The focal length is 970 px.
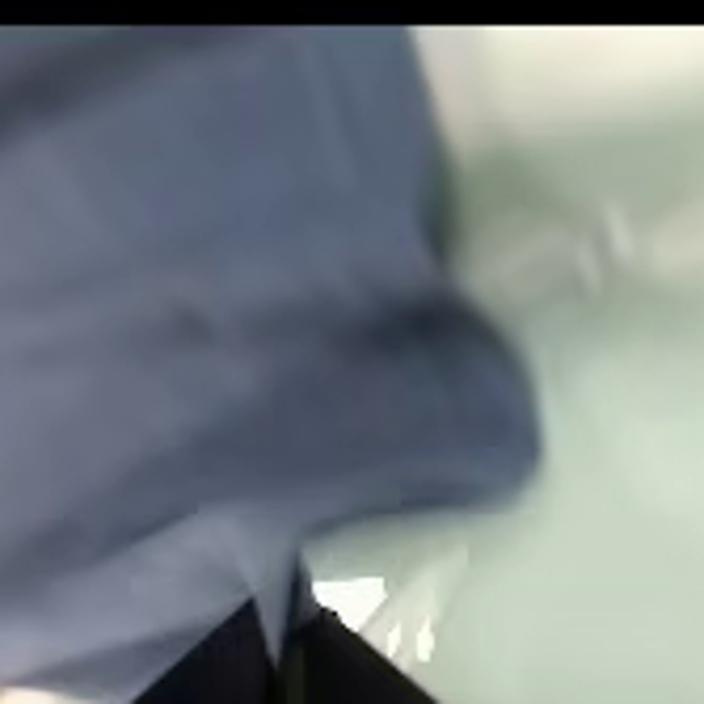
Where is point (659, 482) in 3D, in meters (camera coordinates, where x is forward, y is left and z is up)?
(0.181, -0.056, -0.024)

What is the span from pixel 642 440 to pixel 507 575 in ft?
0.151

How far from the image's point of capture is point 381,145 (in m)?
0.183

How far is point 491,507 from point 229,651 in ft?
0.231

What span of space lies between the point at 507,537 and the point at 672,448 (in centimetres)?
4.1

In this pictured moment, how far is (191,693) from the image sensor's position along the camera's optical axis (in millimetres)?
137

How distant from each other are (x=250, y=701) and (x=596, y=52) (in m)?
0.113

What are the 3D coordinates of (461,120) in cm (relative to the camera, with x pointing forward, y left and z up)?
(17.3, -1.9, 4.0)

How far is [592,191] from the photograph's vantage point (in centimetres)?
16.7

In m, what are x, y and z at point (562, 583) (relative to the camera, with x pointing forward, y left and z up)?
(0.201, -0.044, -0.048)

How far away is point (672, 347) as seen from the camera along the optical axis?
0.170m

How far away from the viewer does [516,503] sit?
199mm

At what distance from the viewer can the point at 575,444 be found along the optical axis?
187 millimetres

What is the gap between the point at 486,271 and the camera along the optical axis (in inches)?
7.18

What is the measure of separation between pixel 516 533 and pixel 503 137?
0.081m

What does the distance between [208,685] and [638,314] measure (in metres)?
0.095

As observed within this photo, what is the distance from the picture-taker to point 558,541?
198 millimetres

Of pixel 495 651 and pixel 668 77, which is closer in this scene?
pixel 668 77

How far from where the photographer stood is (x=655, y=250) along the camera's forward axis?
0.542 feet
